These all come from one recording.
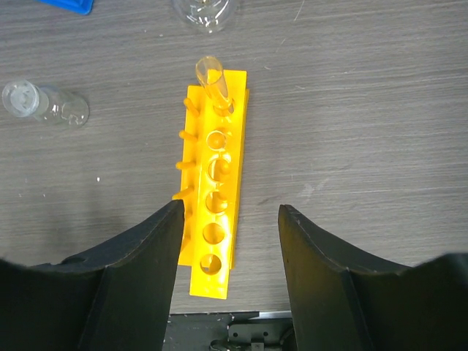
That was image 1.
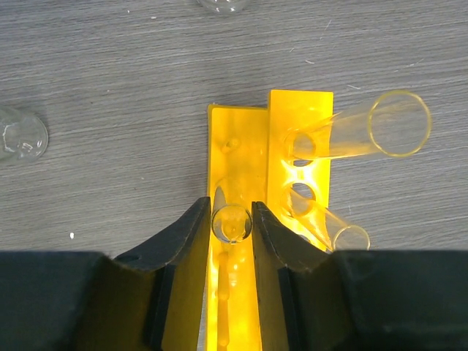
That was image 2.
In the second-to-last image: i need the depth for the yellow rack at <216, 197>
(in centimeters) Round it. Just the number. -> 29
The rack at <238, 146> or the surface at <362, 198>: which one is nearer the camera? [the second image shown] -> rack at <238, 146>
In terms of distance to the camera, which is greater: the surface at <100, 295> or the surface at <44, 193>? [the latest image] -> surface at <44, 193>
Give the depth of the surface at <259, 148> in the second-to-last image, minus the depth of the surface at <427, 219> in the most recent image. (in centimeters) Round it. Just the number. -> 9
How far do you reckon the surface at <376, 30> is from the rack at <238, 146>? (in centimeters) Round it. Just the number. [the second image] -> 19
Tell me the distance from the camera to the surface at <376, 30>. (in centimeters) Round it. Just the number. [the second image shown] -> 26
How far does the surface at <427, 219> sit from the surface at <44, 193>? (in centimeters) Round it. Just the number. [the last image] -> 36
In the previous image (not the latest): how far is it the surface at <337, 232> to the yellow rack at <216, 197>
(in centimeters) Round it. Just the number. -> 18
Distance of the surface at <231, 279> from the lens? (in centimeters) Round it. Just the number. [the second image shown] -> 18
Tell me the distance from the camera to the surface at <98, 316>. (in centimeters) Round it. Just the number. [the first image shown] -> 6
